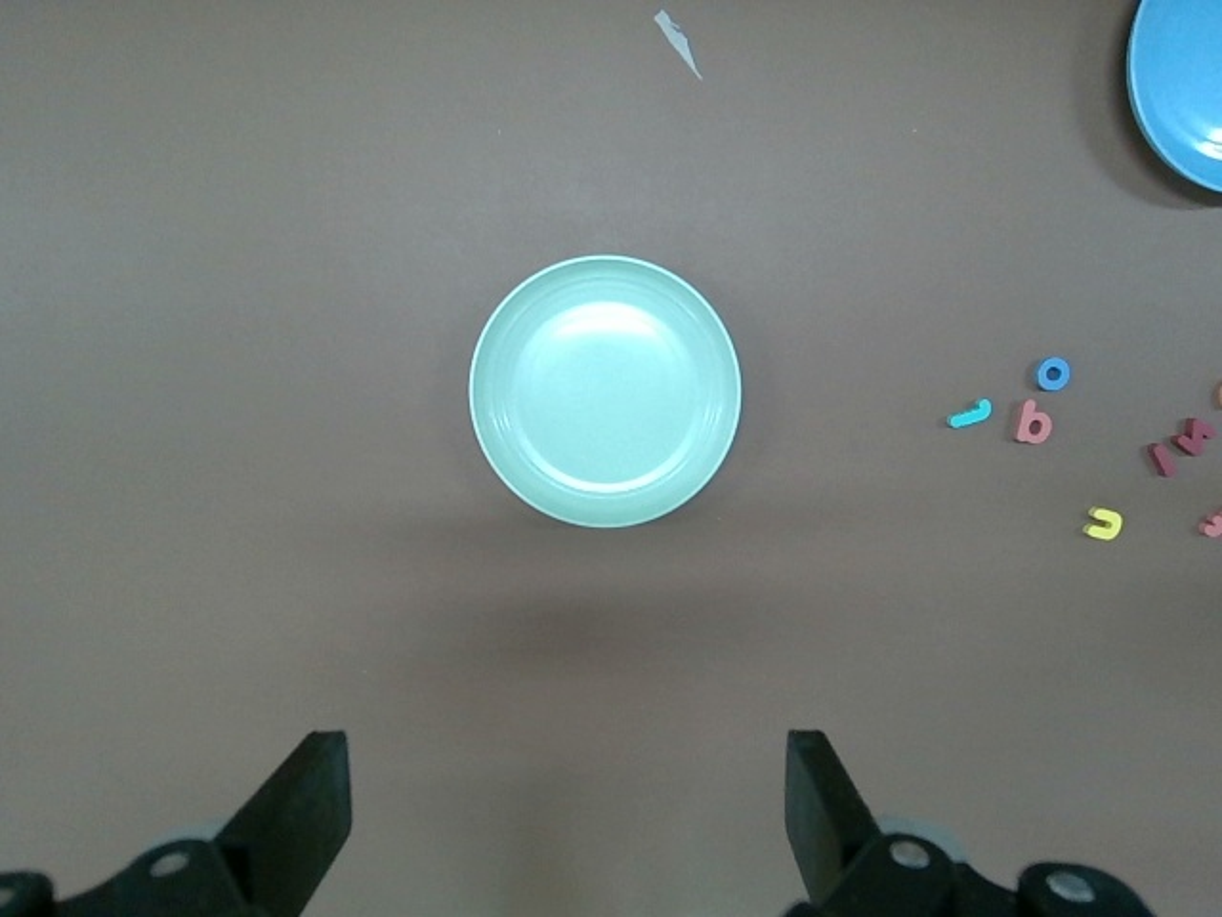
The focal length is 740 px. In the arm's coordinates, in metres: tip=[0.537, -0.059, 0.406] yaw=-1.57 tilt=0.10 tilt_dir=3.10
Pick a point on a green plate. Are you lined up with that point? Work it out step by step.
Green plate: pixel (604, 367)
Spot straight below the gripper: (605, 448)
Error right in the picture ≈ 0.001 m
Error up in the picture ≈ 0.060 m
Picture right, in the arm's axes = (cos(yaw), sin(yaw)) = (cos(-1.57), sin(-1.57)) = (0.001, -1.000)
Picture up, in the arm's axes = (-sin(yaw), cos(yaw)) = (1.000, 0.001)
Move = error right × picture right + error up × picture up = 0.001 × (0.001, -1.000) + 0.060 × (1.000, 0.001) = (0.060, -0.001) m
New position = tip + move = (0.537, -0.059) + (0.060, -0.001) = (0.597, -0.060) m
Length of the move = √(0.060² + (-0.001)²) = 0.060 m
Lined up (within 0.02 m)? 0.060 ≥ 0.02, so no
